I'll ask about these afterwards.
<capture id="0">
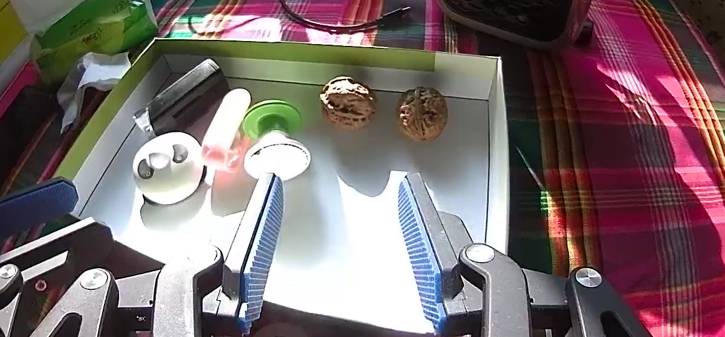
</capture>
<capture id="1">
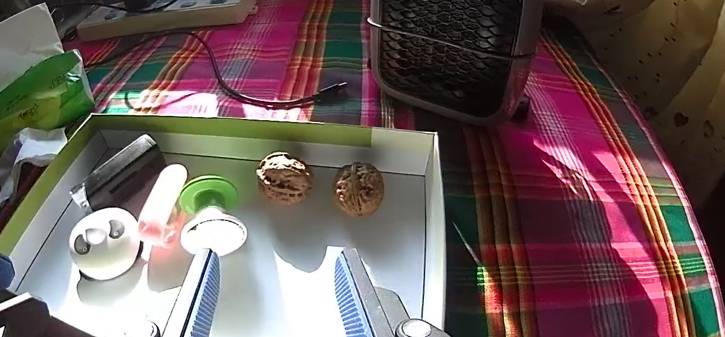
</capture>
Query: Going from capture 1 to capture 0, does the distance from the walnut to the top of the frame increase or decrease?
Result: decrease
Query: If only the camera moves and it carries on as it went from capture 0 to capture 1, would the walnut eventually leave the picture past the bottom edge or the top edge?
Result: the bottom edge
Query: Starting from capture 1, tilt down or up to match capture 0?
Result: down
